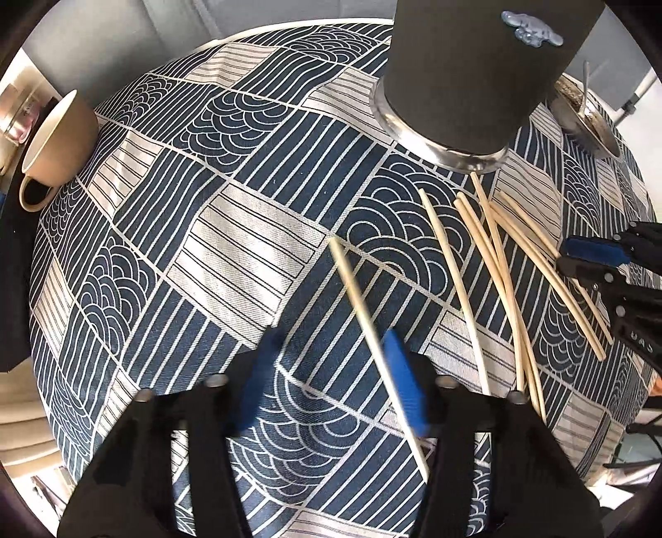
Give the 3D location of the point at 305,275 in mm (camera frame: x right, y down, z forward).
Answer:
(-13, 3, 130)

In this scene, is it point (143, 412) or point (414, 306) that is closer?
point (143, 412)

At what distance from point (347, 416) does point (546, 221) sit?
19.4 centimetres

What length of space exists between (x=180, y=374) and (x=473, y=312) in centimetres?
17.0

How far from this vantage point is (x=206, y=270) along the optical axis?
13.0cm

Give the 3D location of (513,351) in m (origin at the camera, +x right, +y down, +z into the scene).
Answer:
(0.113, 0.051, 0.121)

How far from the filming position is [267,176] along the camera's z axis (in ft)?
0.47

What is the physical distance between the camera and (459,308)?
127 mm

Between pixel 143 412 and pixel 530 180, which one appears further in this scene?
pixel 530 180

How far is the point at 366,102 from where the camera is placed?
0.512 ft

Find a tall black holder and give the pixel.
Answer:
(476, 62)

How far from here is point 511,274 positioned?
13.1 cm

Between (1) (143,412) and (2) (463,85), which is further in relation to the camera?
(2) (463,85)

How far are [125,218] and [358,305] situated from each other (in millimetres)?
171

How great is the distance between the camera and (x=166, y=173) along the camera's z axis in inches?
5.64

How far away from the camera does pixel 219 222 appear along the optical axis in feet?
0.45

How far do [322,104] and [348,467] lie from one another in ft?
0.76

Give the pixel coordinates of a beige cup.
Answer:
[58,141]

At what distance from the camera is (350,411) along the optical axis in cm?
11.6
